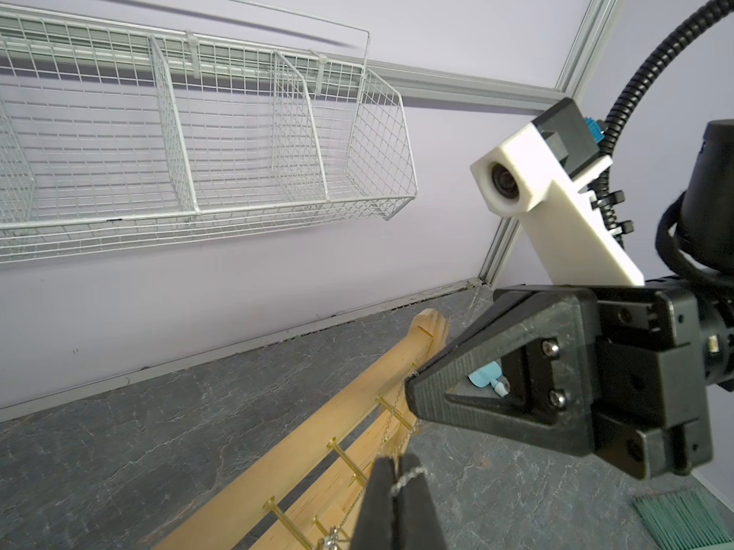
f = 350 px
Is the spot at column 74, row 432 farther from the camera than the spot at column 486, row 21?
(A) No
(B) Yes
A
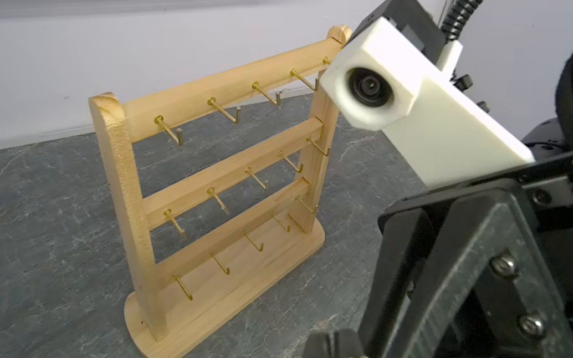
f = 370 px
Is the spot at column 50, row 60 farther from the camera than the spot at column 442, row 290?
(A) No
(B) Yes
B
